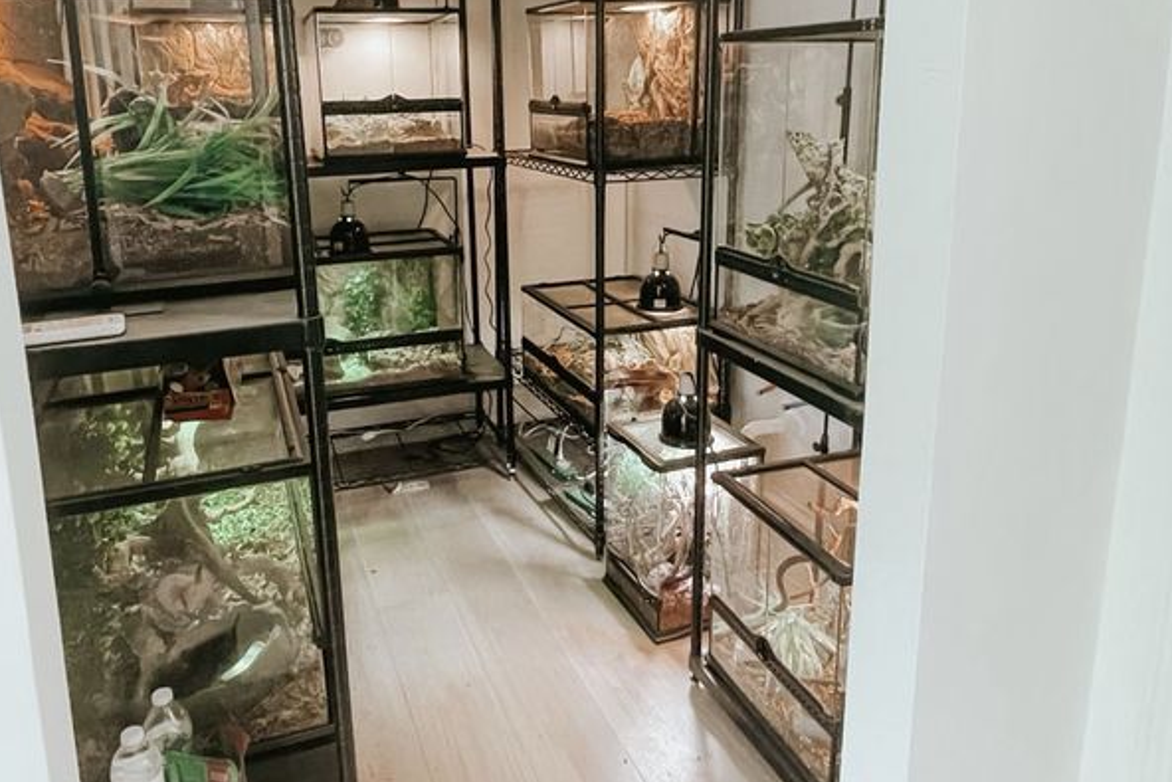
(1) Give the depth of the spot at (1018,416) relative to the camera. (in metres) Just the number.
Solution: 1.37
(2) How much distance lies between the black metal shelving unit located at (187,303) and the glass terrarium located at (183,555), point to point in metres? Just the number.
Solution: 0.41
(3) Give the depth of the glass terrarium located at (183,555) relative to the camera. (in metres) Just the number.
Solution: 1.59
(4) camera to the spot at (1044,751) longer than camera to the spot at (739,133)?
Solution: no
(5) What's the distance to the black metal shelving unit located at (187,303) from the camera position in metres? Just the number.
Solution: 1.40
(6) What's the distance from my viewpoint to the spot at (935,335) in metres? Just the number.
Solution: 1.32
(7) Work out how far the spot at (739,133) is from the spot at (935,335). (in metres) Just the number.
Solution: 0.74
